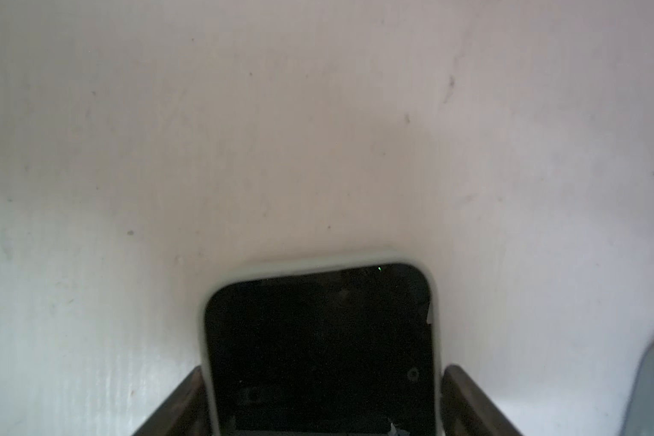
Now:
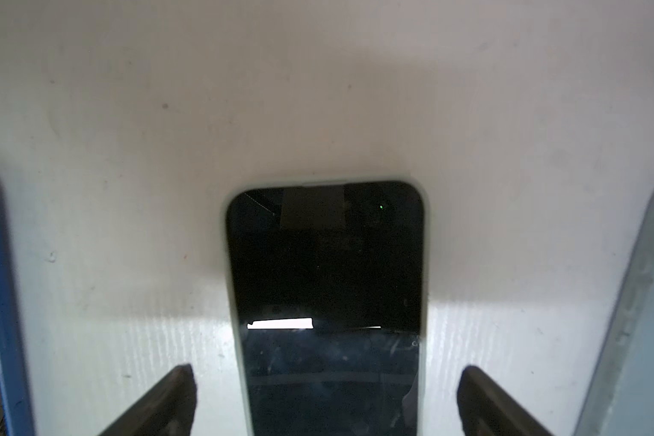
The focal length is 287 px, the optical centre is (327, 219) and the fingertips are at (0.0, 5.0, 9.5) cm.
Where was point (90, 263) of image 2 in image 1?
[22, 392]
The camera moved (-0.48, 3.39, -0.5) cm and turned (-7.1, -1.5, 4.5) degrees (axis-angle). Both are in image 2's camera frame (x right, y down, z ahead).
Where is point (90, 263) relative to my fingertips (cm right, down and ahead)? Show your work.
In image 1: (22, 392)
Lens distortion: small
Without the rotation = (22, 392) rotated by (7.1, 1.5, -4.5) degrees = (68, 364)
Parallax in y = 364 − 263 = 101 px
Pixels from centre = 364 − 219 = 145 px
Depth = (focal length × move down − pixels from centre × move ahead) ÷ parallax = (287 × 3.39 − 145 × (-0.5)) ÷ 101 = (972.93 − (-72.5)) ÷ 101 = 1045.43 ÷ 101 = 10.4 cm
Right of the camera = (x − centre x) × depth ÷ focal length = (90 − 327) × 10.4 ÷ 287 = -8.6 cm
Down from the camera = (y − centre y) × depth ÷ focal length = (263 − 219) × 10.4 ÷ 287 = 1.6 cm
Offset = (right, down, depth) − fingertips = (-8.6, 1.6, 10.4) − (0.0, 5.0, 9.5) = (-8.6, -3.4, 0.9) cm
Between the fingers? no
